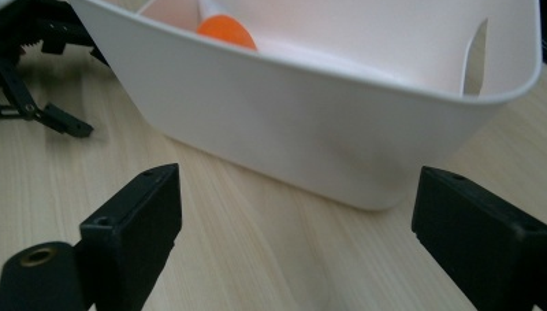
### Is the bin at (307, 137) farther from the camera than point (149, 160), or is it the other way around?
point (149, 160)

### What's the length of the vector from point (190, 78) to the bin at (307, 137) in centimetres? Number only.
7.6

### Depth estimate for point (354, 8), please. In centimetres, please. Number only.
29.4

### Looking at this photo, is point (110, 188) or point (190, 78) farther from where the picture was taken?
point (110, 188)

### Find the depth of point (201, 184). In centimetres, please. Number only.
25.8

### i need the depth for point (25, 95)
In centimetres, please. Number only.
23.6

